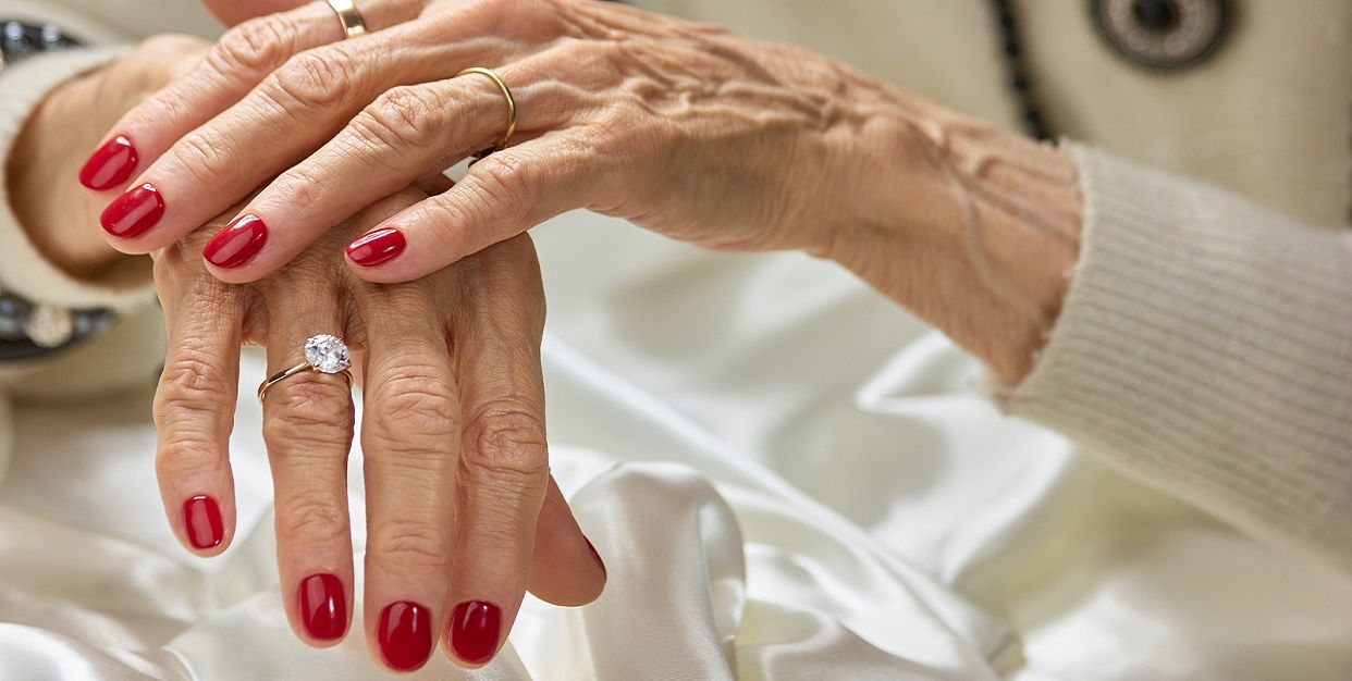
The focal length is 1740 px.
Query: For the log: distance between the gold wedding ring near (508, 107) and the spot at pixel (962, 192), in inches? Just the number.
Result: 5.3
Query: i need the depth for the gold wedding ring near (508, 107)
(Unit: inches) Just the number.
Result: 14.8
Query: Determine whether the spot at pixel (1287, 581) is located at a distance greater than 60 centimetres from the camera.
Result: Nope
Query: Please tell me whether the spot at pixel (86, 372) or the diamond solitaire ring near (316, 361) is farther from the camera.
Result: spot at pixel (86, 372)
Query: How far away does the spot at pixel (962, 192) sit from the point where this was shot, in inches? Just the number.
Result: 17.7
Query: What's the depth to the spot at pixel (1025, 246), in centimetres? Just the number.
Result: 45.1
